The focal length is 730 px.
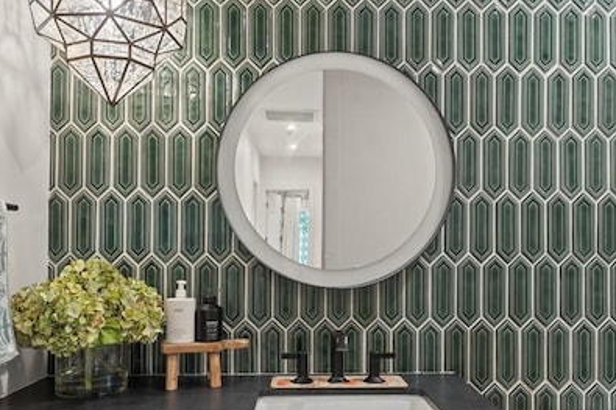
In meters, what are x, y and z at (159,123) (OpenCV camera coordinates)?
(-0.44, -0.24, 2.18)

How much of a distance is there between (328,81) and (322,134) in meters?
0.16

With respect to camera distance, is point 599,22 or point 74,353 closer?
point 74,353

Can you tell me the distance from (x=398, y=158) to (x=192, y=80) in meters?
0.65

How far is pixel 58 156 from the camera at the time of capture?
7.09 feet

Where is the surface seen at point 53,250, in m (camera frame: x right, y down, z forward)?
(-0.74, 0.13, 2.15)

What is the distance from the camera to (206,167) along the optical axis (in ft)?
7.13

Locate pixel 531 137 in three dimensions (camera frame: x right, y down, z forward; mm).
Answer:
(668, -200, 2180)

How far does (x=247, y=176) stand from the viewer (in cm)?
214

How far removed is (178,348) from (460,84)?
3.68ft

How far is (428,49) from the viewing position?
7.21 feet

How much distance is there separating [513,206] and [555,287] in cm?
27

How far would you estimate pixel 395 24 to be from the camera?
2207 mm

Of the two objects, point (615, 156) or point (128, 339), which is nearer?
point (128, 339)

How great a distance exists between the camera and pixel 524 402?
2.14m

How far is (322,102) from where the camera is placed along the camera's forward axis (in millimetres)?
2173

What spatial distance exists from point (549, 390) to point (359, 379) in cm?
58

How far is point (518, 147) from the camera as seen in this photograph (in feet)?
7.14

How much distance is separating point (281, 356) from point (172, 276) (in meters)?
0.40

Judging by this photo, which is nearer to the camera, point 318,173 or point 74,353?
point 74,353

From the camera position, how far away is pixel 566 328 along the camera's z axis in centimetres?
215
